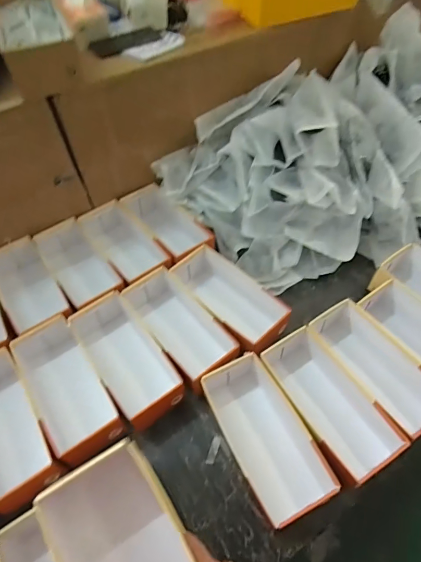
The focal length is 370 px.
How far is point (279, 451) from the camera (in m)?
0.663
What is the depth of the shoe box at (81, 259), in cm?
100.3
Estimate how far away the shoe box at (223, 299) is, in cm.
89.9
